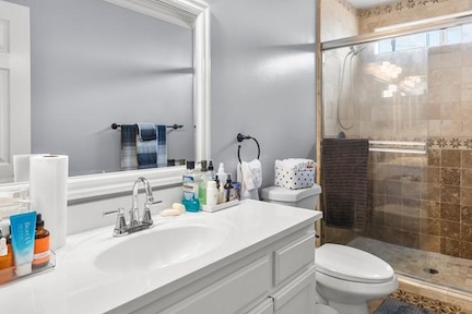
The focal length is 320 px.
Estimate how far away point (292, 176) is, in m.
2.035
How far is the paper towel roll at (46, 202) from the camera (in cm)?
96.5
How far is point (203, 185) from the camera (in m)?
1.496
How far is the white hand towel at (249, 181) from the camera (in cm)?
181.0
